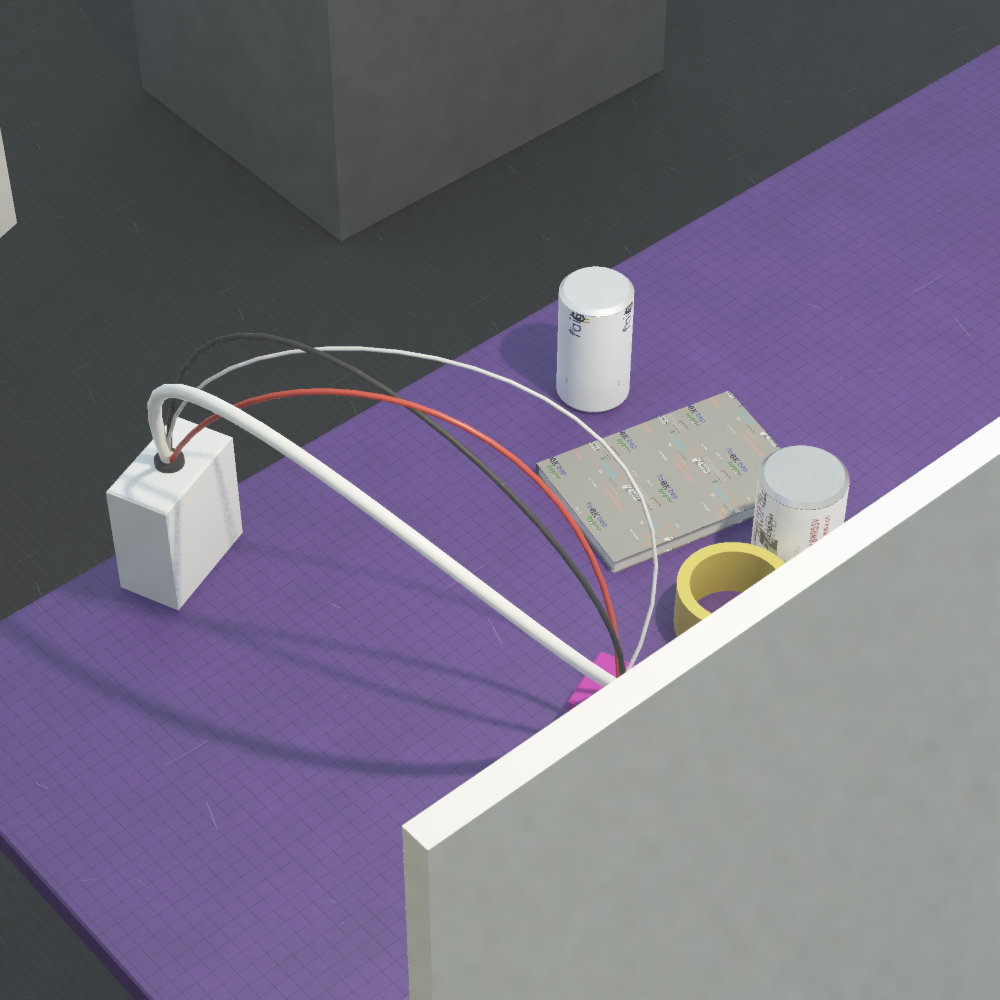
- narrower than 0.027 m, the can at (594, 339)?
a: No b: Yes
- a
- Compute the depth of the book in camera coordinates.
a: 1.4 m b: 3.2 m c: 4.9 m d: 2.1 m
- d
